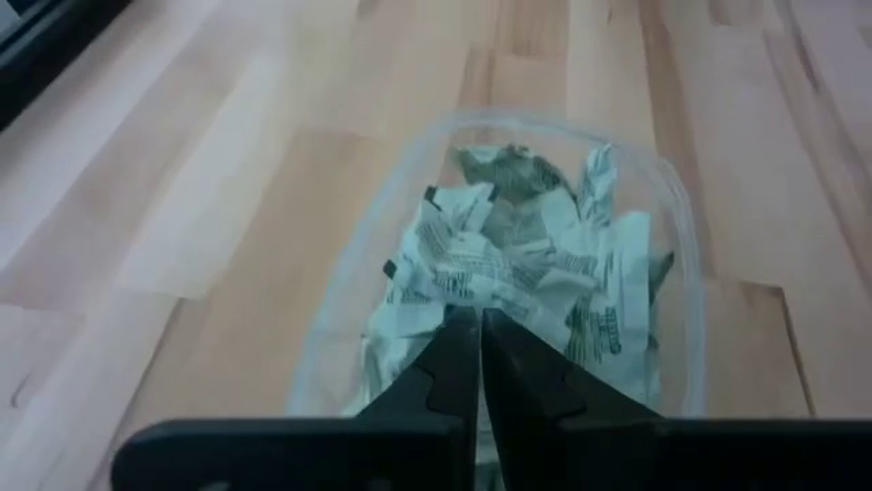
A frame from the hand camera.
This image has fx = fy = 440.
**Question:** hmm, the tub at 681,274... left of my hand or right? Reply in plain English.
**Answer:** Looks like right.

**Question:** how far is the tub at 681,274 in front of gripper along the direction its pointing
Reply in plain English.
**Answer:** 6.6 centimetres or so.

